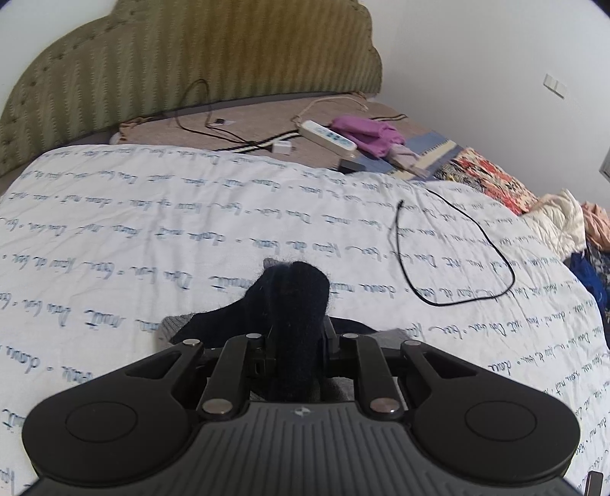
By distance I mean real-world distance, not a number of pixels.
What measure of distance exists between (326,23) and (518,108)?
1323mm

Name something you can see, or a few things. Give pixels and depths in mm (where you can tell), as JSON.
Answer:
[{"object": "white quilt", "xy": [152, 229], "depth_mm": 334}, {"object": "purple garment", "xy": [366, 134], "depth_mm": 814}, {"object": "white power strip", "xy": [328, 136], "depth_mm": 760}, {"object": "olive headboard", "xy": [190, 69], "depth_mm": 691}, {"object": "black cable", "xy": [437, 304]}]

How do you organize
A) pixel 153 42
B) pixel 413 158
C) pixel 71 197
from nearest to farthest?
pixel 71 197, pixel 153 42, pixel 413 158

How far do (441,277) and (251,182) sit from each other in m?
0.336

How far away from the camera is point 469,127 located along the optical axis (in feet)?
4.978

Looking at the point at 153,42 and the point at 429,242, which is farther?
the point at 153,42

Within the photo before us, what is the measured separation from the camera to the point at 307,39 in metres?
0.964

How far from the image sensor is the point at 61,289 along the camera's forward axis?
237mm

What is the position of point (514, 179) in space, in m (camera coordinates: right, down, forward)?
(1.027, -0.353, 1.056)

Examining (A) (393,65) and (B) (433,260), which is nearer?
(B) (433,260)

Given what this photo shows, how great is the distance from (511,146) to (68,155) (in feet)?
7.075

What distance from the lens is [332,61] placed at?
46.18 inches

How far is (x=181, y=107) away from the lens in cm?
75.7

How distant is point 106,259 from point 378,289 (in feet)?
1.110

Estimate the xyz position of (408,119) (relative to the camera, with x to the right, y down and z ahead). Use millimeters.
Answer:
(585, -728, 1363)

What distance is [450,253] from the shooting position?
0.446 m

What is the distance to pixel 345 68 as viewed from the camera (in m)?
1.298

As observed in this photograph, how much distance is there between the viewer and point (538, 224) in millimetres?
602
